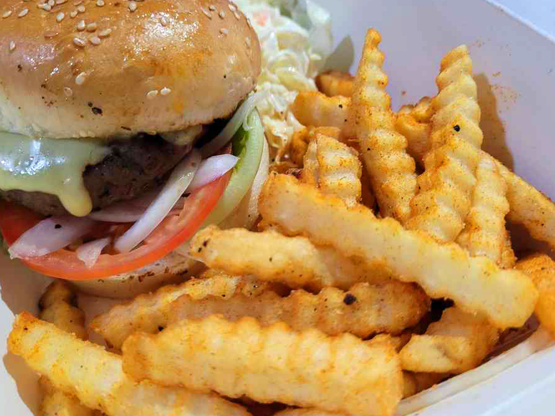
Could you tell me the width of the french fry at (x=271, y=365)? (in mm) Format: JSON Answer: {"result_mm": 19}
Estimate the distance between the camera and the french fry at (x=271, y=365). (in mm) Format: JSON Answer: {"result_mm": 177}
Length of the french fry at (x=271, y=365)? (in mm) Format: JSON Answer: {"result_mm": 66}
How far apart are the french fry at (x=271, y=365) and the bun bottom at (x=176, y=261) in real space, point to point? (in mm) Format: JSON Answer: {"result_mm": 74}
